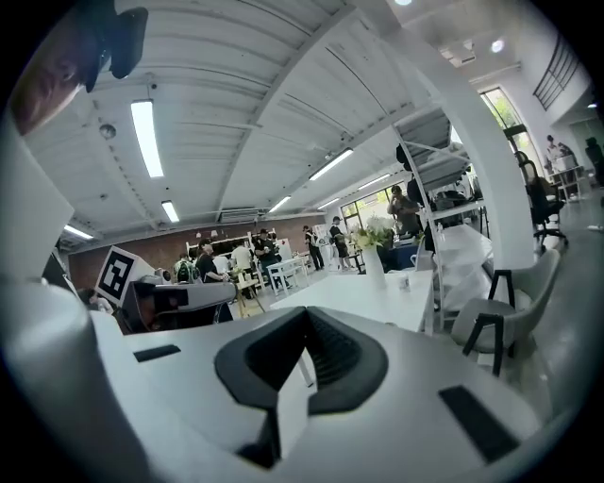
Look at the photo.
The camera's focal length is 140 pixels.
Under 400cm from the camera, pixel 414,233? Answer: yes
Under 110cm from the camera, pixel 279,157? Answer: no
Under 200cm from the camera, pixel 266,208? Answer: no
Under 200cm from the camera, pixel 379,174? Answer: no
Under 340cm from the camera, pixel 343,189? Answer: no
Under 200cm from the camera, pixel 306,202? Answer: no
